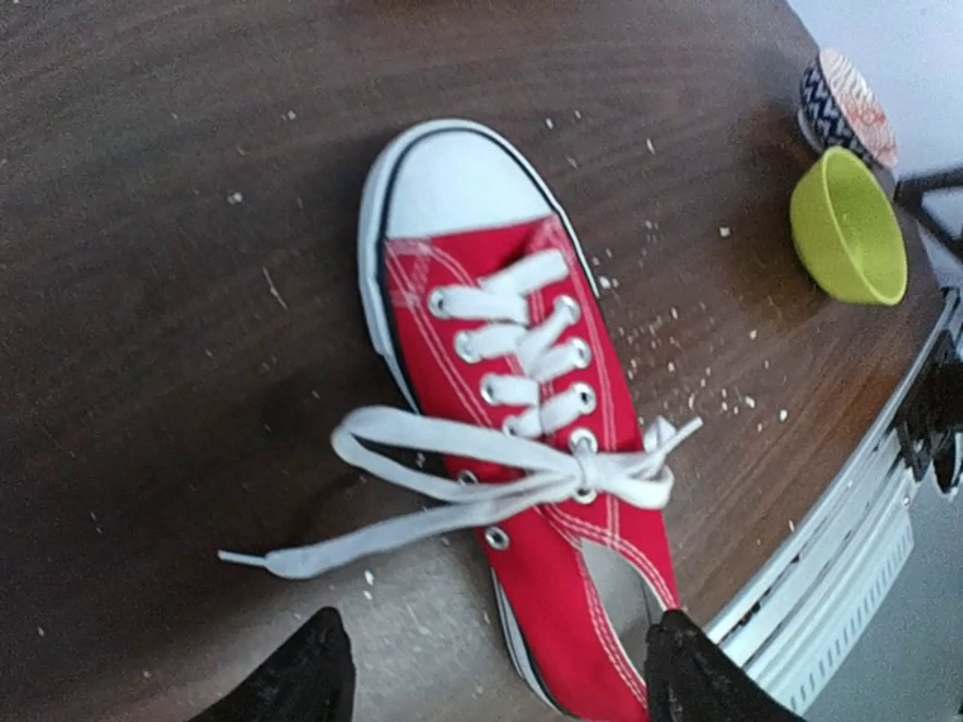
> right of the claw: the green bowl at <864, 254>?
Yes
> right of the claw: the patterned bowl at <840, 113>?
Yes
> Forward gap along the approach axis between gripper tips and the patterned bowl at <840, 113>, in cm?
Approximately 27.7 cm
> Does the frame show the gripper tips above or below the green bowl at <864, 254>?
Below
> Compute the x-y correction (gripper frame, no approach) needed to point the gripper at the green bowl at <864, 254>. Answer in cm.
27.9 cm right; 4.4 cm up
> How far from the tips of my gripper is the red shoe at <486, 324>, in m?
Approximately 0.102 m
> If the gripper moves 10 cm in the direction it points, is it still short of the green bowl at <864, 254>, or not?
Yes
